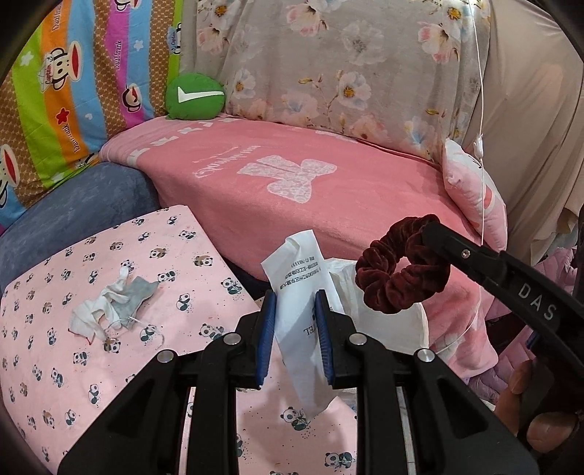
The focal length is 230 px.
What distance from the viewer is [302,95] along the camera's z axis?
2.938 feet

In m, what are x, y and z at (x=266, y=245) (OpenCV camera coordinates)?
(-0.072, 0.014, 0.532)

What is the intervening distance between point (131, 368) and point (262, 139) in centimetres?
80.8

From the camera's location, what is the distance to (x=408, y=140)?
830mm

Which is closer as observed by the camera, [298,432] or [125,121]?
[298,432]

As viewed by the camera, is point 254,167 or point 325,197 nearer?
point 325,197

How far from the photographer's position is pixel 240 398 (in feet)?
0.73

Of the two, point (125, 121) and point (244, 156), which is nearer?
point (244, 156)

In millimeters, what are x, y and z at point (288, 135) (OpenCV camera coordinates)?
(-37, -431, 864)

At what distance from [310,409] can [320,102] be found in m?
1.07

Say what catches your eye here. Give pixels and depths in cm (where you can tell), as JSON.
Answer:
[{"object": "panda-print bench cover", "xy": [54, 365]}, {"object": "white printed packet", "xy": [298, 292], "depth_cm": 12.6}, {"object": "dark red velvet scrunchie", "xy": [401, 268]}]

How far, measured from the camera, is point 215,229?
58.9 centimetres

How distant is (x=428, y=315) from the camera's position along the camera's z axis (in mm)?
448

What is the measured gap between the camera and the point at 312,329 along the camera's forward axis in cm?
12.1

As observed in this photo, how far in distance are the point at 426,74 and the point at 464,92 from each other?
6.78 inches

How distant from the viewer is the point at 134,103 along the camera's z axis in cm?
71.7

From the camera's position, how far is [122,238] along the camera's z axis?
0.38 m

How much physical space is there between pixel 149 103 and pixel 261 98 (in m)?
0.60
